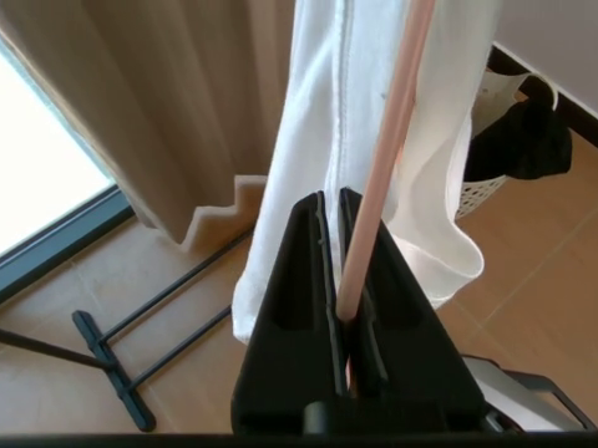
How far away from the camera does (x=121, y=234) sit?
4.444ft

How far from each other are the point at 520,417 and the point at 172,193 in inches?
39.81

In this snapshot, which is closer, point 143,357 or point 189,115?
point 189,115

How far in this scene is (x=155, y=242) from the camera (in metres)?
1.34

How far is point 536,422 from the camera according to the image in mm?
841

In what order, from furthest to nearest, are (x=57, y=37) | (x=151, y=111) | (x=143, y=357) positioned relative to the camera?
(x=143, y=357) > (x=151, y=111) > (x=57, y=37)

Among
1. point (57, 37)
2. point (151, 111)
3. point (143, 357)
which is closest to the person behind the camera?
point (57, 37)

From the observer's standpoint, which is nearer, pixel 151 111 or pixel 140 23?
pixel 140 23

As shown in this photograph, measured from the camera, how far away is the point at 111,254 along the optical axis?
1.32 metres

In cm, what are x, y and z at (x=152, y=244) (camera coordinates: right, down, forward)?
(-47.7, 6.7, 133.5)

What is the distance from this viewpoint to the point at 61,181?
4.052 ft

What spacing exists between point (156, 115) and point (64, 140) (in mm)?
388

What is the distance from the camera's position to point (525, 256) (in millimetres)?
1277

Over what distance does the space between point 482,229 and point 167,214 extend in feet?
3.23

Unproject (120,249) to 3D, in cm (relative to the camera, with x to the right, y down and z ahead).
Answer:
(-58.2, 8.3, 133.1)

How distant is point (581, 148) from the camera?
1.44 meters

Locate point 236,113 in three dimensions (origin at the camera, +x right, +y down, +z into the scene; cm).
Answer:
(-16.6, -29.2, 108.4)

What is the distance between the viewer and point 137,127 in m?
0.92

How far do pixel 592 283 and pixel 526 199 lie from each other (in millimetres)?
321

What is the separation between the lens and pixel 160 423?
1.09 meters

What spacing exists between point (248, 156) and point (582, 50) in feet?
3.77

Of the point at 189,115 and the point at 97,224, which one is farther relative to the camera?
the point at 97,224

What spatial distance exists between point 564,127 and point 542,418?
69.5cm
